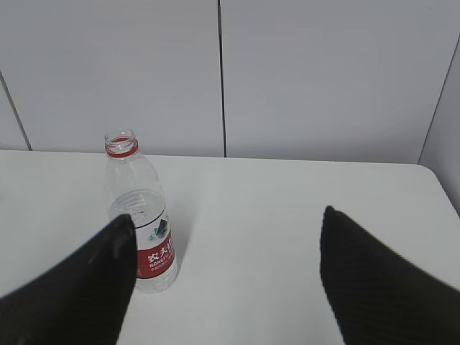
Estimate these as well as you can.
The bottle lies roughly 10 inches from the fingertips.
